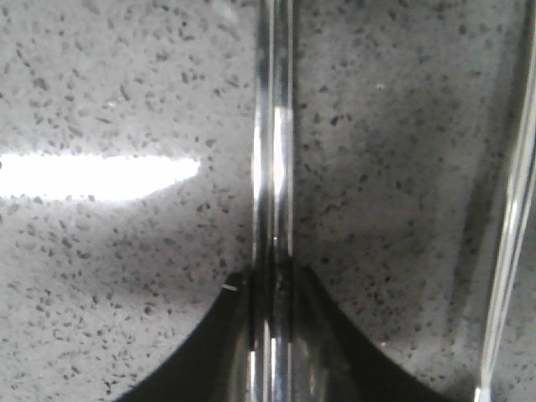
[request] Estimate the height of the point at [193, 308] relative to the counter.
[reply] About 0 mm.
